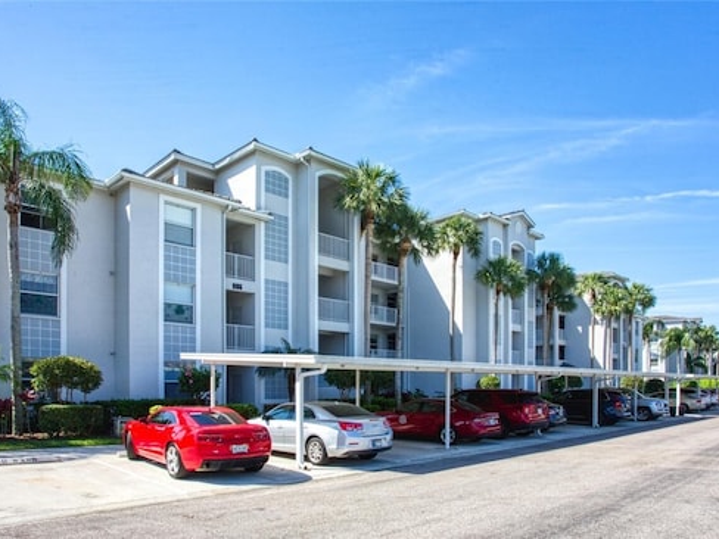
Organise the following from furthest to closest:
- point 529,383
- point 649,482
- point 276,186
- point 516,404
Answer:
point 529,383 > point 276,186 > point 516,404 > point 649,482

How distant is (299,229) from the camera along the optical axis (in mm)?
28681

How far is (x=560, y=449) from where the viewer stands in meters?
17.2

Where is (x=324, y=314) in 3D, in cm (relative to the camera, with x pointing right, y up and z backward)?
(-164, -212, -2932)

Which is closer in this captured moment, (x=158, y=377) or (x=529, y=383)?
(x=158, y=377)

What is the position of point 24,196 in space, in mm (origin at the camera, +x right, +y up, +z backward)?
(-10613, 2310, -19416)

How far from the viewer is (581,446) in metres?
18.1

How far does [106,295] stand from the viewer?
2252 centimetres

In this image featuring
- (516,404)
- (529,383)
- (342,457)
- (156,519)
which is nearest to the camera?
(156,519)

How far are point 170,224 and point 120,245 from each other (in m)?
1.97

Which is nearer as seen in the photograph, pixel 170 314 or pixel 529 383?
pixel 170 314

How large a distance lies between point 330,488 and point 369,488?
27.6 inches

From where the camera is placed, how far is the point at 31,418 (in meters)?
19.2

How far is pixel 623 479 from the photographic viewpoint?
12129mm

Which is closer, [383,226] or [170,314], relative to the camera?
[170,314]

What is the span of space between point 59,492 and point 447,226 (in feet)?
94.4

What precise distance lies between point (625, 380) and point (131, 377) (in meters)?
36.4

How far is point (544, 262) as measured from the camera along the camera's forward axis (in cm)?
4451

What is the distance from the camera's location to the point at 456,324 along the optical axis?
1494 inches

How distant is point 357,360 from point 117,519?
7143mm

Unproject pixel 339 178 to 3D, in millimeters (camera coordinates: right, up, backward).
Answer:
(-982, 4455, -30470)

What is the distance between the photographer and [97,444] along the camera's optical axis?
17.4 metres

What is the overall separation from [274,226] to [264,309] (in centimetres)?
383
